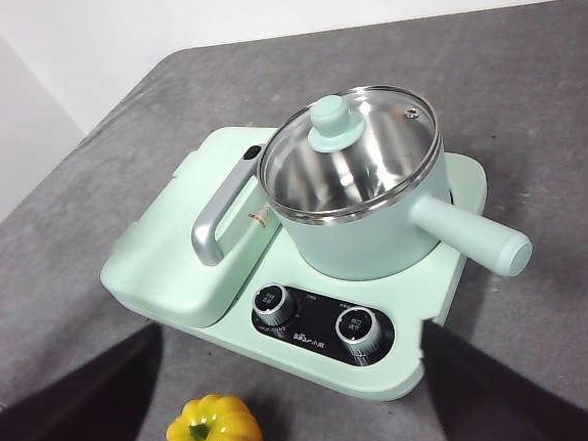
depth of the surface at <476, 337>: 39.1 cm.
nearest to cam (the surface at <3, 422>|the surface at <291, 27>): The surface at <3, 422>.
the surface at <434, 213> range from camera: 34.2 cm.
camera depth of the surface at <522, 370>: 36.1 cm.
